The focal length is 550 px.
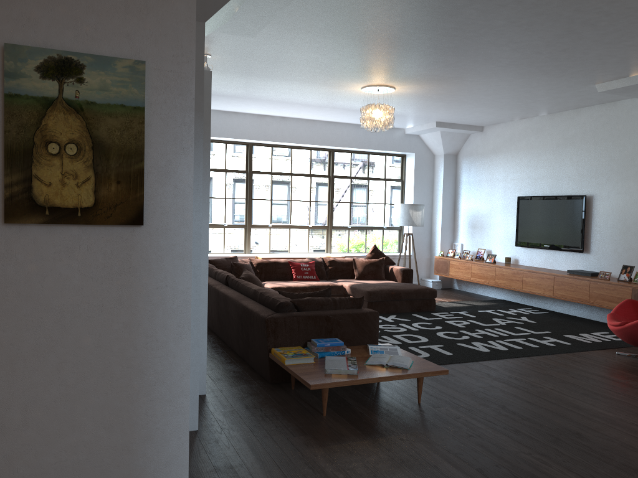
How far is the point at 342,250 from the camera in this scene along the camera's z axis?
10.4m

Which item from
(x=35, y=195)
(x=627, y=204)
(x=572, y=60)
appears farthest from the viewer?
(x=627, y=204)

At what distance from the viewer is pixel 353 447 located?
3304mm

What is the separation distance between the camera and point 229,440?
3361mm

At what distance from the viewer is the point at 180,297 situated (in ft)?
7.03

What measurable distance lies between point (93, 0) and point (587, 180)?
293 inches

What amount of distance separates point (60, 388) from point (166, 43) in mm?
1321

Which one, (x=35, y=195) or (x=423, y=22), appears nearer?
(x=35, y=195)

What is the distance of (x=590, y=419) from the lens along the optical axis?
3.89m

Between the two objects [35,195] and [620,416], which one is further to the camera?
[620,416]

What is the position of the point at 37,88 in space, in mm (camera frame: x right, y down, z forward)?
(-958, -514, 1878)

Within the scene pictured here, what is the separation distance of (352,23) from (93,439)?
12.5ft

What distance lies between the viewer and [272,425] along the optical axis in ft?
11.9

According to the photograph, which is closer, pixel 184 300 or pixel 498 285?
pixel 184 300

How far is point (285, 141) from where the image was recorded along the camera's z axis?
9.42m

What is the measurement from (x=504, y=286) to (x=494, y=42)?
464 centimetres

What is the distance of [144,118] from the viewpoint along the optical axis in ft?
6.63

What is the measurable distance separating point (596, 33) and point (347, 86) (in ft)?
9.86

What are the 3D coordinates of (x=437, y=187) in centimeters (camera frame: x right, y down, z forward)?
(227, -98, 1056)

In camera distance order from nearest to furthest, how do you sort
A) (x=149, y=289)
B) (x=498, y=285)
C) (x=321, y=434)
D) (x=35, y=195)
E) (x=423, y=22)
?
(x=35, y=195) → (x=149, y=289) → (x=321, y=434) → (x=423, y=22) → (x=498, y=285)

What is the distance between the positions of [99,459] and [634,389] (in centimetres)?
428

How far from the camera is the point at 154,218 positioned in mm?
2086

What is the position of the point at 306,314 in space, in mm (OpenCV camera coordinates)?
(-106, 627, 4573)
